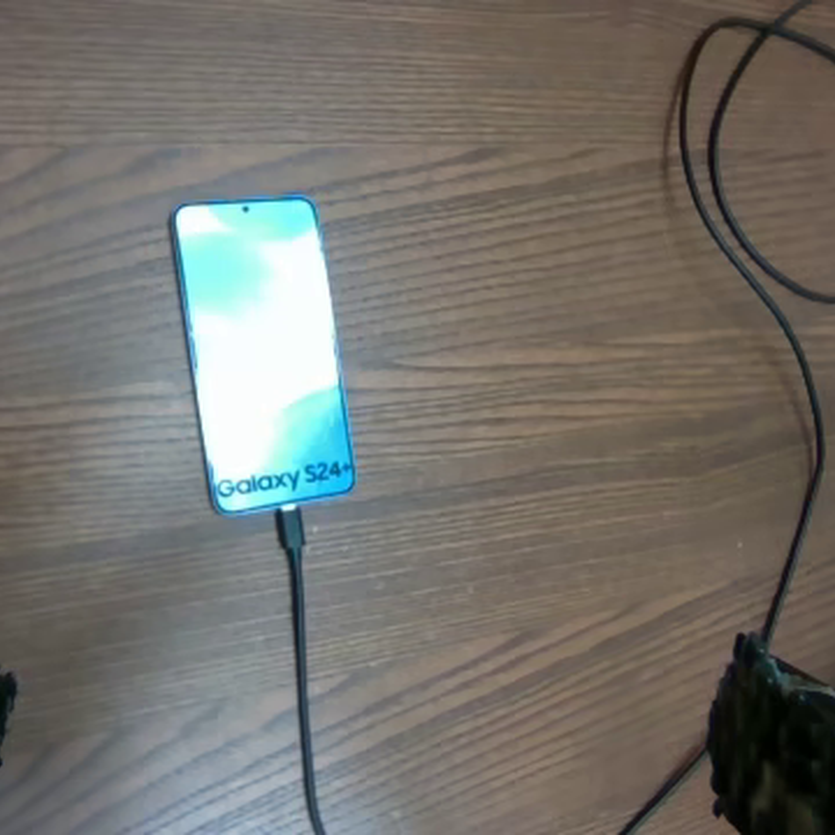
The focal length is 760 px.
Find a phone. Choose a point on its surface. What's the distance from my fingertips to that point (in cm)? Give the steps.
Where the fingertips would meet: pixel (360, 686), depth: about 9.5 cm
Phone: pixel (251, 251), depth: about 38.5 cm
Ahead = object depth - fingertip depth = 38.5 - 9.5 = 29.0 cm
Right of the fingertips: about -5.8 cm
Down from the fingertips: about -11.9 cm
Total distance = sqrt(ahead^2 + right^2 + down^2) = sqrt(29.0^2 + (-5.8)^2 + (-11.9)^2) = 31.9 cm
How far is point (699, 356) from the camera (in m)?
0.486
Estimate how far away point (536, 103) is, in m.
0.453
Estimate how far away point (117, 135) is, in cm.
37.4
